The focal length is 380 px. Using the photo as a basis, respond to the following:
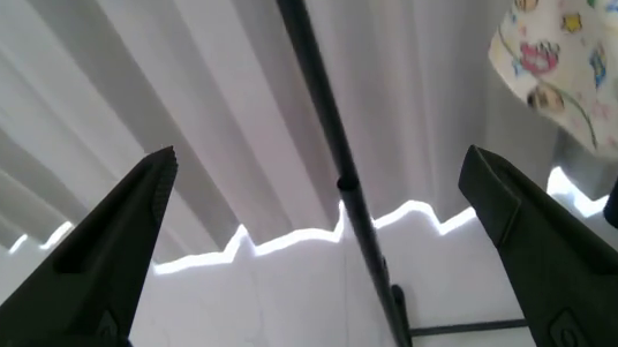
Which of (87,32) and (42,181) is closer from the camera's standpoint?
(87,32)

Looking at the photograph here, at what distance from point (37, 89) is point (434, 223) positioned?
3.864 feet

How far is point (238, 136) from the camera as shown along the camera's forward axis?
100.7 centimetres

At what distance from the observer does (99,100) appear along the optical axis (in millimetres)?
934

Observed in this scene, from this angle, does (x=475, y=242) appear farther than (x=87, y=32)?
Yes

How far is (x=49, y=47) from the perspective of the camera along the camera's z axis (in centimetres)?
82.0

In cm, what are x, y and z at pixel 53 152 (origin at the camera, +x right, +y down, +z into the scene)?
(-79.8, -6.5, 112.1)

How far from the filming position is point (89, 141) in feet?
3.478

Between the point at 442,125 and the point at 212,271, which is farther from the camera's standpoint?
the point at 212,271

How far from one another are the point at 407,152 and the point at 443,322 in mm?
460

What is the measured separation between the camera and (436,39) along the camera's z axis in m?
0.757

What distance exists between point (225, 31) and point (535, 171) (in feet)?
2.861

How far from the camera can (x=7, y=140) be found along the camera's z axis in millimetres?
1124

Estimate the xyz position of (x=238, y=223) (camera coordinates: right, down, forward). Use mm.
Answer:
(-250, 174, 1312)

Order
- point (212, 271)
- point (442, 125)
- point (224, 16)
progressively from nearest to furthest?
point (224, 16) → point (442, 125) → point (212, 271)

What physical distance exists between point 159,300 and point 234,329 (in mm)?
311

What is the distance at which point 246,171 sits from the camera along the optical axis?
1111 millimetres

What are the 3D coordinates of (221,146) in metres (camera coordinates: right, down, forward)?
(-0.246, -0.075, 1.045)

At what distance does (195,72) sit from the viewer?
2.802ft

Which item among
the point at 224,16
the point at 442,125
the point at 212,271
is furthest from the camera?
the point at 212,271

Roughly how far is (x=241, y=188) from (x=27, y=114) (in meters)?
0.640

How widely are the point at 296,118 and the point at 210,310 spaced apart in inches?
27.03

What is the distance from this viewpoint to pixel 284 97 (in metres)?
0.891
